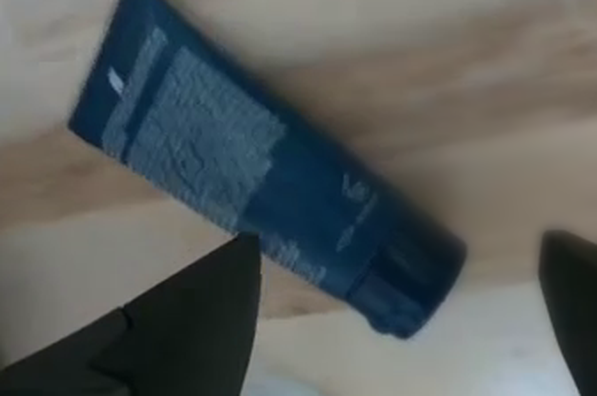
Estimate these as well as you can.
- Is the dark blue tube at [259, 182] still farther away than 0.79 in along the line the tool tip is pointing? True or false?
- true
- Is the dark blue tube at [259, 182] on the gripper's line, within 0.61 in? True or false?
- false
